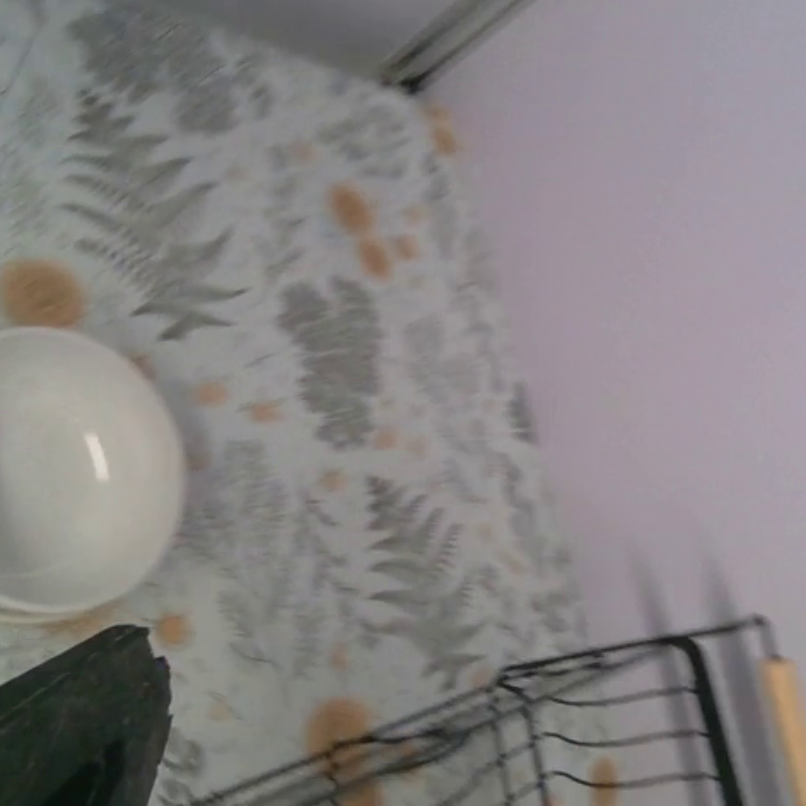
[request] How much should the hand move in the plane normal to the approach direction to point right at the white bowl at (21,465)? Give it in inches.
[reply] You'd move 8.9 in left and 3.8 in down.
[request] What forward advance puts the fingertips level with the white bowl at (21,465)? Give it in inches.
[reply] Estimated 8.2 in.
